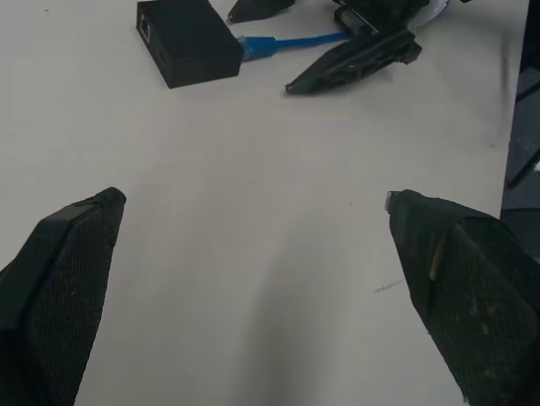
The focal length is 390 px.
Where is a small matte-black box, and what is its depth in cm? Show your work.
Position in the image: (194, 49)
Endpoints: (146, 46), (230, 31)
Span in pixels = sqrt((230 - 146)^2 + (46 - 31)^2) = 85 px
True span: about 4.9 cm
Distance from the camera = focal length * true span / span in pixels = 390 * 4.9 / 85 = 22.5 cm
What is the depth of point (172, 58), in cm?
20.6
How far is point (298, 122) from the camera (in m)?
0.218
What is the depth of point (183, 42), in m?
0.215
